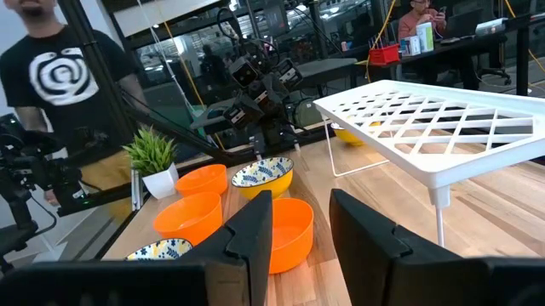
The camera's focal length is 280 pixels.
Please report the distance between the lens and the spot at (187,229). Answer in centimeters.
The spot at (187,229) sits about 43.2 centimeters away.
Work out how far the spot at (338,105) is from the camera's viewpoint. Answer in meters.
Roughly 0.457 meters from the viewpoint.
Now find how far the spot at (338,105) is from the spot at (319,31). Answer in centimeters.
approx 259.7 centimeters
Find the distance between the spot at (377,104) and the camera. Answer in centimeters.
It's about 39.6 centimeters away.
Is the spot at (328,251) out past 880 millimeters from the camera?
no
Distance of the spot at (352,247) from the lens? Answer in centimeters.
About 8.0 centimeters.
